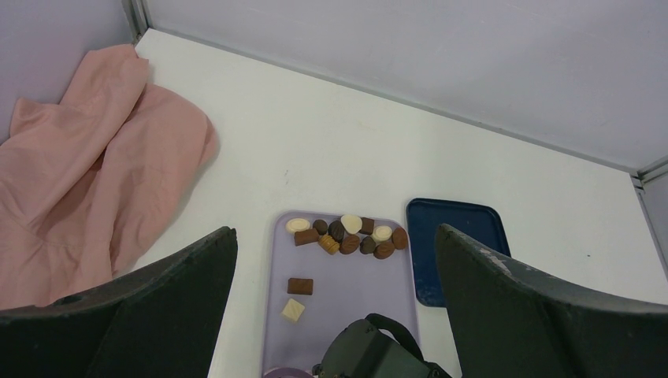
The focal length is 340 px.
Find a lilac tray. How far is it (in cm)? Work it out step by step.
Position in the image: (362, 283)
Endpoints: (269, 292), (412, 282)
Span in pixels = √((412 − 269)² + (292 − 282)²) = 143 px
True span ≈ 21.9 cm
Depth = focal length × true span / span in pixels = 340 × 21.9 / 143 = 52.1 cm
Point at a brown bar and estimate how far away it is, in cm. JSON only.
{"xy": [300, 285], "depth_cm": 47.5}
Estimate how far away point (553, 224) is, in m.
0.66
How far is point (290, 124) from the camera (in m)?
0.62
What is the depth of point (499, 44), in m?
0.60
